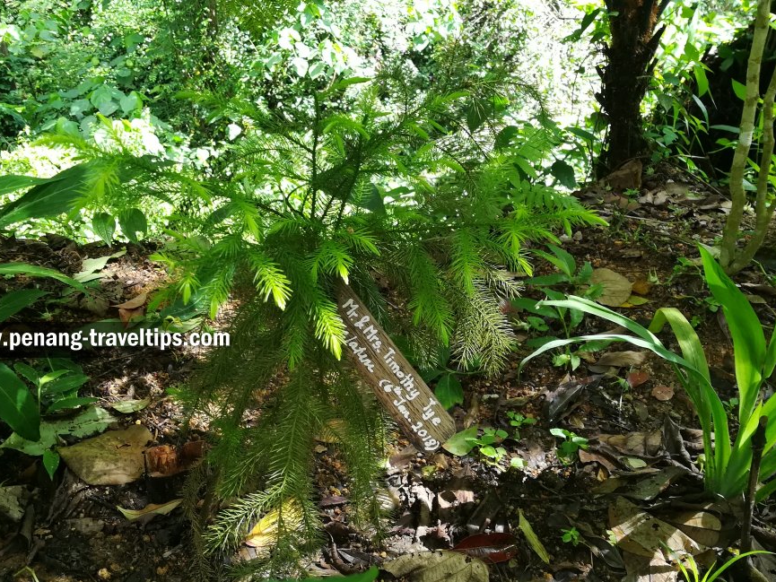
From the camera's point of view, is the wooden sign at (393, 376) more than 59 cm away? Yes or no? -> yes
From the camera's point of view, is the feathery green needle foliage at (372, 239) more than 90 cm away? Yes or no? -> yes
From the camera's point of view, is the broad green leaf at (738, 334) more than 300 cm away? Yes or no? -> no
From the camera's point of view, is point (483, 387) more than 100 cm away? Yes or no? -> yes
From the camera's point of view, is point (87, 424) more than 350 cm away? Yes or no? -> no
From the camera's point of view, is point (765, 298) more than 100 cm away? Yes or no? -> yes
